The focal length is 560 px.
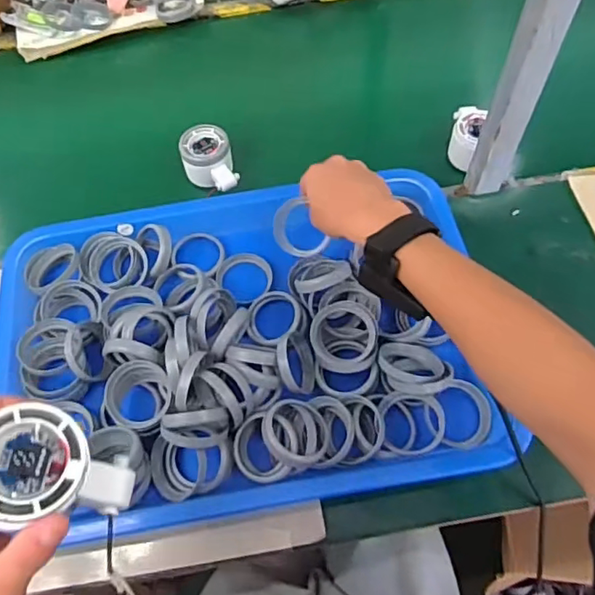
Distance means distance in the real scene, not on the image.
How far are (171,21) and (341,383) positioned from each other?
0.63m

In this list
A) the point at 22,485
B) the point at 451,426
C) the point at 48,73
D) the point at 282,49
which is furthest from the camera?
the point at 282,49

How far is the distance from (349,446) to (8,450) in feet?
0.97

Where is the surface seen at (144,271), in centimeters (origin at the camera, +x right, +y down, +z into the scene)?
(-16.2, -2.8, 58.8)

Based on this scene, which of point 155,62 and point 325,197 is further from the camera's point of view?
point 155,62

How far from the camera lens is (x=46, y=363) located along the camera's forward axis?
552 mm

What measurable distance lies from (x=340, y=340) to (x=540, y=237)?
0.25m

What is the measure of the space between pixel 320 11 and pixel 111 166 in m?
0.45

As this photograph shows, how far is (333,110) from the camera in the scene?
1.07 meters

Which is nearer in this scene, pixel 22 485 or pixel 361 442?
pixel 22 485

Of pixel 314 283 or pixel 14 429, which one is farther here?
pixel 314 283

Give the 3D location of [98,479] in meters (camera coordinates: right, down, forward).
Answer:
(-0.104, 0.094, 0.292)

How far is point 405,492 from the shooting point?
0.51 m

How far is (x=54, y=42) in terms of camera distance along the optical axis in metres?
0.81

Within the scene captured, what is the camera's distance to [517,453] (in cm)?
48.2

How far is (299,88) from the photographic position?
1028 mm

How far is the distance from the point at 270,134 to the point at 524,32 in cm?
66.2

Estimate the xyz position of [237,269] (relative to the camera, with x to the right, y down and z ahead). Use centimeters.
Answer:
(-6.6, -3.1, 61.3)

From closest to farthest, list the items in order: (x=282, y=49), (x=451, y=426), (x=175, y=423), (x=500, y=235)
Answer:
(x=175, y=423) < (x=451, y=426) < (x=500, y=235) < (x=282, y=49)

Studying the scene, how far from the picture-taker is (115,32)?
0.83m

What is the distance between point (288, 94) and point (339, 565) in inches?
30.94

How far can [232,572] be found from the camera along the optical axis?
611 mm

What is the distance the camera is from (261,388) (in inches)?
19.99
